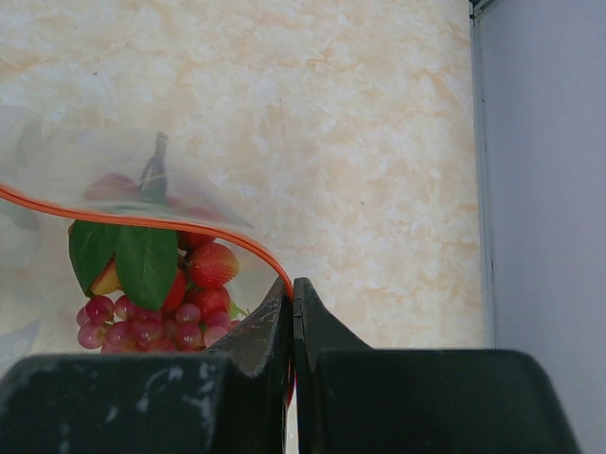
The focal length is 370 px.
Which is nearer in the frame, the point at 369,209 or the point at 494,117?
the point at 369,209

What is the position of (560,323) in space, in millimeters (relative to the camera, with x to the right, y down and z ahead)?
(303, 111, 433)

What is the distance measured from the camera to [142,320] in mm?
238

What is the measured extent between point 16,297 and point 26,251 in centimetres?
4.1

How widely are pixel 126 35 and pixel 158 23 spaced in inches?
1.47

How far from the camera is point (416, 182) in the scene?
0.467 m

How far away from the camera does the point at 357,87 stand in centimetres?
46.2

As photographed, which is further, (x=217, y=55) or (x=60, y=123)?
(x=217, y=55)

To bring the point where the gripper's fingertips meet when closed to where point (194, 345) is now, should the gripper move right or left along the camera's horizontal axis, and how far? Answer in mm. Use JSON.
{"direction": "left", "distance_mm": 71}

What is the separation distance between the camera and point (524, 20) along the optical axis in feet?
1.699

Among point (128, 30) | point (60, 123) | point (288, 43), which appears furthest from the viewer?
point (288, 43)

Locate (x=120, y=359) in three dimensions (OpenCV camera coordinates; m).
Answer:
(-0.017, 0.012, 0.033)

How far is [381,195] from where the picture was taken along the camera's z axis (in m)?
0.448

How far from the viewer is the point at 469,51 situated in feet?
1.744

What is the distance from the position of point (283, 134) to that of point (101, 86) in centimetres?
19.1

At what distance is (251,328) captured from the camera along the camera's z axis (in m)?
0.090

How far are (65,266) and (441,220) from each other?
41.8 centimetres

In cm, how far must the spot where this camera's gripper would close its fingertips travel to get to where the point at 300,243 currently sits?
25.9

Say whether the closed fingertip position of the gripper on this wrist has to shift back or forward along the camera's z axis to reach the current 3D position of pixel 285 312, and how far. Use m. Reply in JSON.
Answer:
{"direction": "back", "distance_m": 0.045}

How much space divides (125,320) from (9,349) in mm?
163

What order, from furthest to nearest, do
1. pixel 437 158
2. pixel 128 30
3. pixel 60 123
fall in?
pixel 437 158
pixel 128 30
pixel 60 123

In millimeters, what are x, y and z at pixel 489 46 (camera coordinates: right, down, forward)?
(290, -286, 572)

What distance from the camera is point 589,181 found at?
413mm

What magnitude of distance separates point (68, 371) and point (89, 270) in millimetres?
225

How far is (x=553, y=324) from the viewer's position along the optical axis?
1.444ft

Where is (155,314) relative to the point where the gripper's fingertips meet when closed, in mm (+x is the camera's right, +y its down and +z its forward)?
(-93, 36, 95)

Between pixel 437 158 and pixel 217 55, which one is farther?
pixel 437 158
